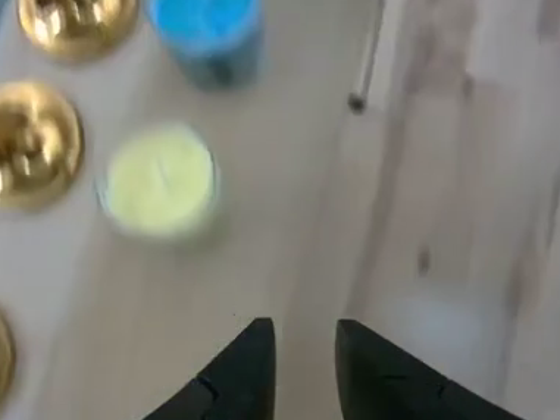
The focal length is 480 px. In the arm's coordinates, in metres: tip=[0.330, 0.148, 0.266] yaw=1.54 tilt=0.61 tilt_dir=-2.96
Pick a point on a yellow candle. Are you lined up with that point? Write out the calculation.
Yellow candle: at (160, 178)
Where the gripper would land if it went straight down: (329, 362)
Offset right in the picture ≈ -0.063 m
Offset up in the picture ≈ 0.072 m
Picture right, in the arm's axes = (cos(yaw), sin(yaw)) = (cos(1.54), sin(1.54)) = (0.031, 1.000)
Picture up, in the arm's axes = (-sin(yaw), cos(yaw)) = (-1.000, 0.031)
Move = offset right × picture right + offset up × picture up = -0.063 × (0.031, 1.000) + 0.072 × (-1.000, 0.031) = (-0.074, -0.061) m
New position = tip + move = (0.330, 0.148) + (-0.074, -0.061) = (0.256, 0.087) m
Length of the move = √((-0.074)² + (-0.061)²) = 0.096 m
Lined up (within 0.02 m)? 0.096 ≥ 0.02, so no
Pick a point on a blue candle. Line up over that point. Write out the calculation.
Blue candle: at (207, 22)
Where the gripper would land if it went straight down: (329, 362)
Offset right in the picture ≈ -0.043 m
Offset up in the picture ≈ 0.142 m
Picture right, in the arm's axes = (cos(yaw), sin(yaw)) = (cos(1.54), sin(1.54)) = (0.031, 1.000)
Picture up, in the arm's axes = (-sin(yaw), cos(yaw)) = (-1.000, 0.031)
Move = offset right × picture right + offset up × picture up = -0.043 × (0.031, 1.000) + 0.142 × (-1.000, 0.031) = (-0.143, -0.039) m
New position = tip + move = (0.330, 0.148) + (-0.143, -0.039) = (0.187, 0.109) m
Length of the move = √((-0.143)² + (-0.039)²) = 0.148 m
Lined up already (within 0.02 m)? 0.148 ≥ 0.02, so no
